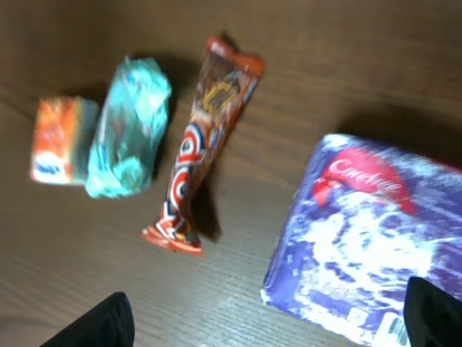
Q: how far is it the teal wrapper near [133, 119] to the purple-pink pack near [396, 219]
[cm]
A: 20.8 cm
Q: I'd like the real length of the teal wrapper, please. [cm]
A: 11.5 cm
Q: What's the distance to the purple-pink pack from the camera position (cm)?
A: 20.7 cm
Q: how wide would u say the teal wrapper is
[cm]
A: 4.9 cm
